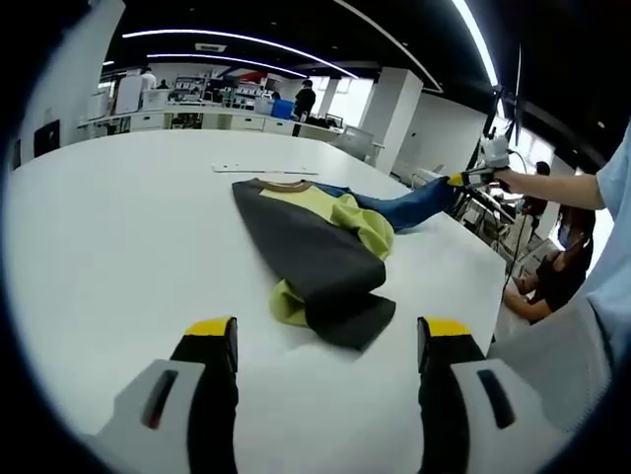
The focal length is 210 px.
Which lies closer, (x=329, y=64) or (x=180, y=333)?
(x=180, y=333)

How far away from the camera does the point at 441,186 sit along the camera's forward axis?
1.500 ft

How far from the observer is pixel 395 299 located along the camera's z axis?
0.247 metres

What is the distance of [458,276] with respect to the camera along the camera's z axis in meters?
0.343

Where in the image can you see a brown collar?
(287,188)

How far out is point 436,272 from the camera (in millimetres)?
334

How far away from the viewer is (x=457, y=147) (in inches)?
148.15

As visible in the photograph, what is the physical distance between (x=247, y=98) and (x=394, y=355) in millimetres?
6190

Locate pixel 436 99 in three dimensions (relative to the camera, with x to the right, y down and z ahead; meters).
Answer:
(2.736, -3.279, 3.839)

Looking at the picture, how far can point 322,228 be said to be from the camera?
27.1cm

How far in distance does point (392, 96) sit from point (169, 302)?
4716 millimetres

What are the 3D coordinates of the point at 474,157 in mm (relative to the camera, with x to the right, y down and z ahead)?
(724, -361, 773)

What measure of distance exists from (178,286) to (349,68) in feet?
20.553

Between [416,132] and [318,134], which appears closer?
[318,134]

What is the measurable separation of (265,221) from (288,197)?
0.122m

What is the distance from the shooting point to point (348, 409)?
0.119m

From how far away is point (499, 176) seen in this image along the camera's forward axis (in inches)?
13.84

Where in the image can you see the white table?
(118, 227)

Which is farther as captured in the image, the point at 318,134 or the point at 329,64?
the point at 329,64
